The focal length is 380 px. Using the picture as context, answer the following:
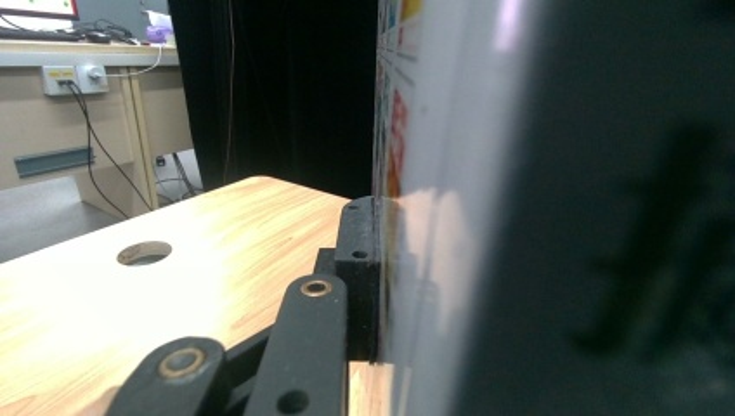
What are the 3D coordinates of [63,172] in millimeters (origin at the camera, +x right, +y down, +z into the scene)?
(-1031, -120, 1258)

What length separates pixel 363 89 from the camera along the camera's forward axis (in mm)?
1365

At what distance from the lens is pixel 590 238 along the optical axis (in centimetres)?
4.2

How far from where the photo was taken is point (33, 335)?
0.275 m

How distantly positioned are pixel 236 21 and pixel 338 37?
357 millimetres

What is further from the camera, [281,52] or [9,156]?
[281,52]

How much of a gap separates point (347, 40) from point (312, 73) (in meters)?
0.208

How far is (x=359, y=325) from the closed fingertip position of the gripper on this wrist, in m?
0.031

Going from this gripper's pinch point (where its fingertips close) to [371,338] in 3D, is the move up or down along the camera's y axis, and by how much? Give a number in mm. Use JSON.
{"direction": "down", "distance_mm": 26}

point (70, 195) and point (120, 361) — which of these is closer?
point (120, 361)

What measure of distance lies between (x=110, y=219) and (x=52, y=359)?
66.99 inches

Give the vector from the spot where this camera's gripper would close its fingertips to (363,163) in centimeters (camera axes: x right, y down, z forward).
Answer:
(-3.1, -17.9, 135.1)

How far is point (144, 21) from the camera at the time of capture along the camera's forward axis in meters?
1.780

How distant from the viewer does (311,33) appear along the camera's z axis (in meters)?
1.421

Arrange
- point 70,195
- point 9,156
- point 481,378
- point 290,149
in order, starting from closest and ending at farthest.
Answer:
point 481,378
point 9,156
point 290,149
point 70,195

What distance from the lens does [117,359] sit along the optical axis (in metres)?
0.259

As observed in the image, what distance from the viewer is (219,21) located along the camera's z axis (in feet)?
4.177

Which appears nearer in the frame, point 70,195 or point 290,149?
point 290,149

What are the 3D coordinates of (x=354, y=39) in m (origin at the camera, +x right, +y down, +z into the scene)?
(-0.050, -0.596, 1.322)

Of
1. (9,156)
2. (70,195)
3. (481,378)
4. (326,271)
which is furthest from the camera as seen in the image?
(70,195)

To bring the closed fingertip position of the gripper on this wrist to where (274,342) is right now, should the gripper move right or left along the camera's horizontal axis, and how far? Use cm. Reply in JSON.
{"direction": "left", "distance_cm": 2.6}

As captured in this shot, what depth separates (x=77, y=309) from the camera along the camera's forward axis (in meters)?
0.302

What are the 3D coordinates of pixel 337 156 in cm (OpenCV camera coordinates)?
(-12.8, -20.7, 153.1)

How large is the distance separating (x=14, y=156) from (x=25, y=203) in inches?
32.43

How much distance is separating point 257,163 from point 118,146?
0.501m

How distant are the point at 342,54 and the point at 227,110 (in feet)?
1.530

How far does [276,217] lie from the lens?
0.478 m
